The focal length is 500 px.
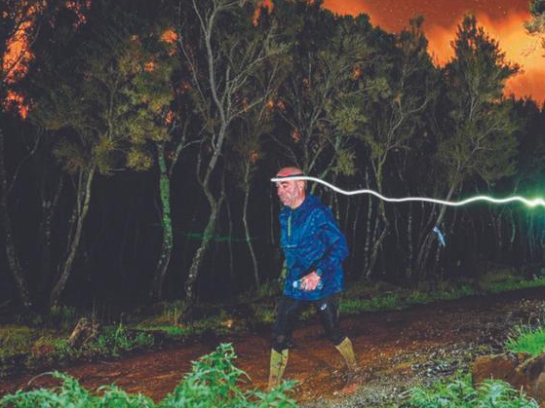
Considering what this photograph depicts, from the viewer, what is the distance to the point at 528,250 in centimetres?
4139

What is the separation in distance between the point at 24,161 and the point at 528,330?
668 inches

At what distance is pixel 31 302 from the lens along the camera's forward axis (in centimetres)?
1848

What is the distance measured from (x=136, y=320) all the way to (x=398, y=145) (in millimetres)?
14729

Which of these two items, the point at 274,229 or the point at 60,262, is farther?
the point at 274,229

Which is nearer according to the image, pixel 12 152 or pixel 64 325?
pixel 64 325

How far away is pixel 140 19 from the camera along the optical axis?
16237 millimetres

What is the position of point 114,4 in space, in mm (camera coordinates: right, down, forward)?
(-4733, -6305, 16736)

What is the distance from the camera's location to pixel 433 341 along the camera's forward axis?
33.8ft

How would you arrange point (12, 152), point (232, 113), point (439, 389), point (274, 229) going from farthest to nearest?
point (274, 229) > point (12, 152) > point (232, 113) > point (439, 389)

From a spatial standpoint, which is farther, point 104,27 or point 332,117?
point 332,117

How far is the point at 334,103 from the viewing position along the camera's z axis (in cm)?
2115

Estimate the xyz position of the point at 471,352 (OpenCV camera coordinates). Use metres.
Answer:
(3.64, 2.74, 8.87)

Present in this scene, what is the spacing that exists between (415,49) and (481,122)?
212 inches

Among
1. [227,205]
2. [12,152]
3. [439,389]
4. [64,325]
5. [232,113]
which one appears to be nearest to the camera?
[439,389]

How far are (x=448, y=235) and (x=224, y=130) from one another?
22327 millimetres

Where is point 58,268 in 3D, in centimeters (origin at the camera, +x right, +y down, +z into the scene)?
(-930, 275, 2639)

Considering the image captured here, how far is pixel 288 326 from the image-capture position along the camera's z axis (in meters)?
6.99

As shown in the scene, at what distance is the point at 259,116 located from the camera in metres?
20.8

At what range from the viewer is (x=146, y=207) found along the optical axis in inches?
1248

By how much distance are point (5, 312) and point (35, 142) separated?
5.32 meters

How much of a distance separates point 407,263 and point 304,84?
43.3 ft

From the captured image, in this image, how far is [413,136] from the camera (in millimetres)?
27404
